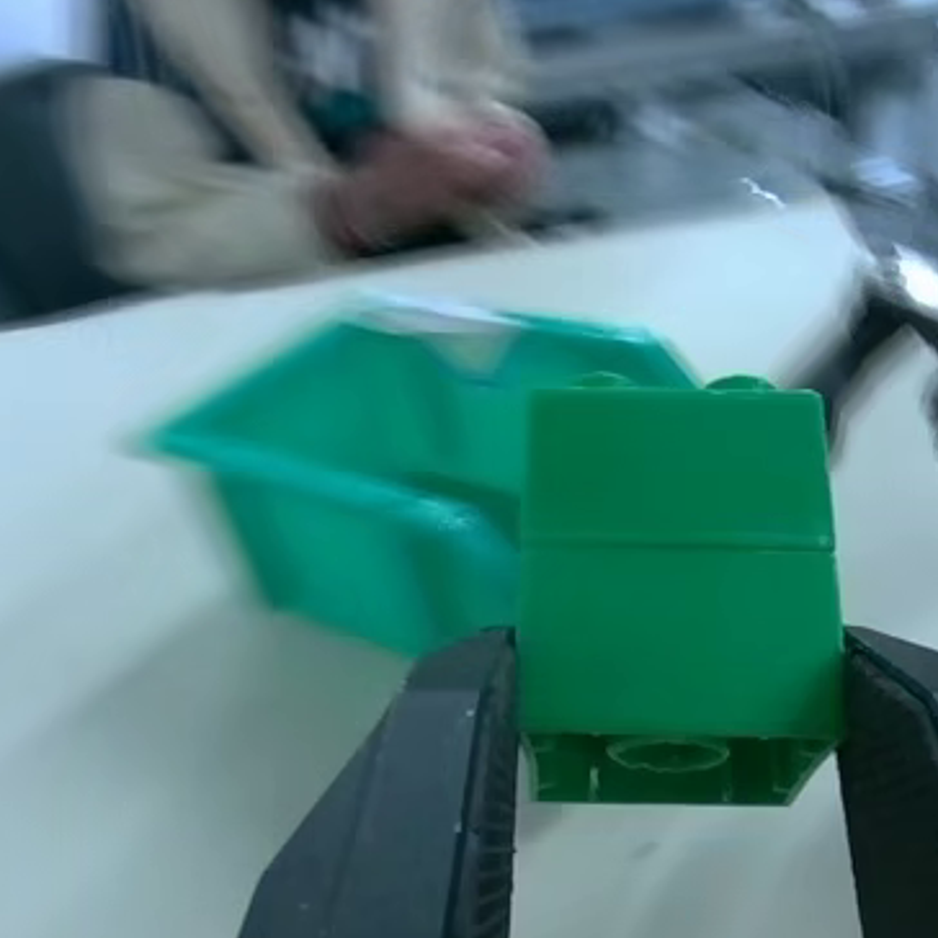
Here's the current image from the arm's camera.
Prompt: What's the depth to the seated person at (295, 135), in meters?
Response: 0.843 m

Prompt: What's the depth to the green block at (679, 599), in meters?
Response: 0.098 m

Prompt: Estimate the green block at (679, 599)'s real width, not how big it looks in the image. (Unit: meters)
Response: 0.031 m

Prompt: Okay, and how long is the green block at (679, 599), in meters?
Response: 0.046 m

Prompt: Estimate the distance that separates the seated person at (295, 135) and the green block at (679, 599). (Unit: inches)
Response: 34.6 in

